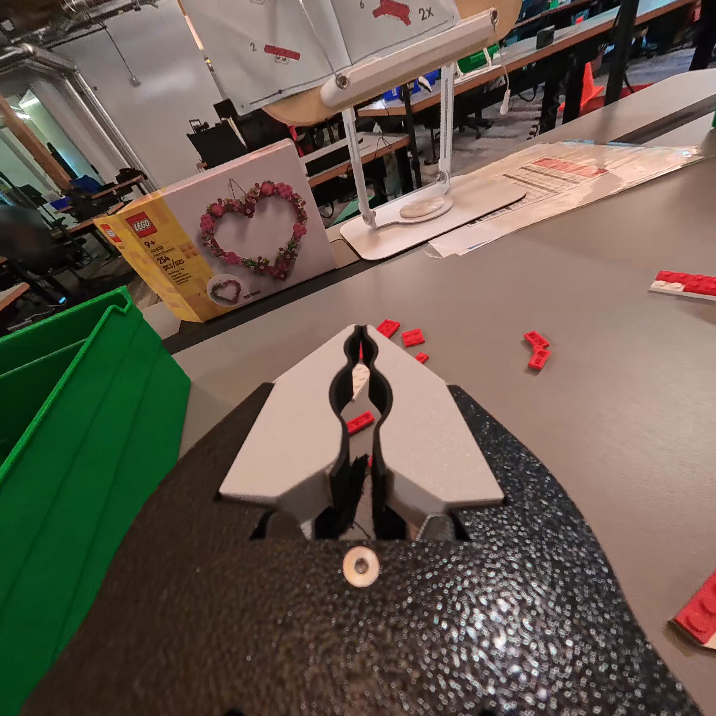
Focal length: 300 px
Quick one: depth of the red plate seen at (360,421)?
Approx. 8.0 inches

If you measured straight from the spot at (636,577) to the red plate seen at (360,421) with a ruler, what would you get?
Approx. 5.7 inches

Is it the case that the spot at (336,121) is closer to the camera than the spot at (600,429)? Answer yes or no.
No

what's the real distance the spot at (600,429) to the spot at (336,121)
Approx. 154.4 inches

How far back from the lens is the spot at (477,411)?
Approx. 3.4 inches

